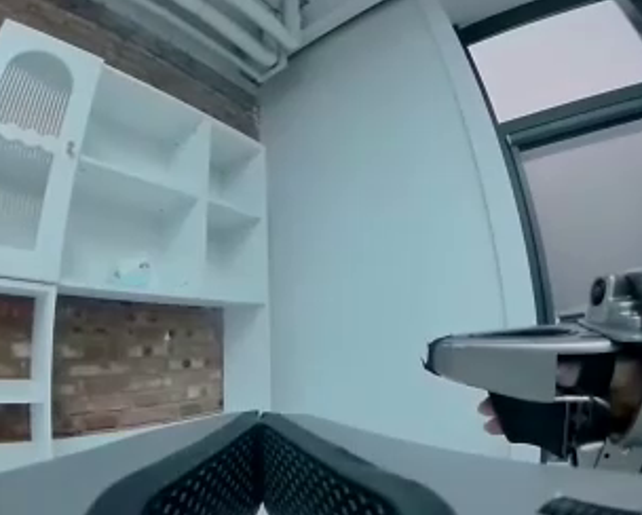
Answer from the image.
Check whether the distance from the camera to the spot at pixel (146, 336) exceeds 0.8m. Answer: Yes
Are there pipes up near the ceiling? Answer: Yes, at the top.
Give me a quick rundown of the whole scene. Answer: It's a low, wide-angle view of a room with a white shelving unit against a brick wall on the left and a plain pale wall in the middle. A dark-framed window is on the right, with a grey and black device in front of it and some fingers showing beneath. Dark perforated gripper fingers stick up at the bottom, and white pipes run along the ceiling.
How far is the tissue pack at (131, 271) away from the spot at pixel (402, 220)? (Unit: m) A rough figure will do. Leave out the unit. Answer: 0.94
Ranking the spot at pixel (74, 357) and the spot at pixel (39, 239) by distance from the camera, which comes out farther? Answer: spot at pixel (74, 357)
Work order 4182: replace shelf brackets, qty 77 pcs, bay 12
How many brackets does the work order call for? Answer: It calls for 77 pcs of shelf brackets.
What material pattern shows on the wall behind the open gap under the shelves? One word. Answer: Brick
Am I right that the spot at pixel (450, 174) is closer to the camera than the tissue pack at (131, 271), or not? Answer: No
